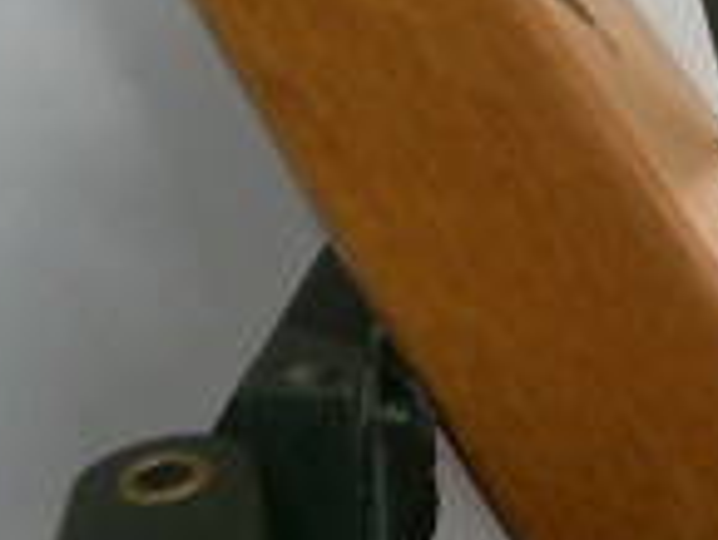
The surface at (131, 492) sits 7.2 cm from the camera.
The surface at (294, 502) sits 7.5 cm from the camera.
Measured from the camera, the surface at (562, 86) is 7.2 cm away.
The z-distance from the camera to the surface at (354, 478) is 7.3 cm.
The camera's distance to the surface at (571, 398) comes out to 7.1 cm.
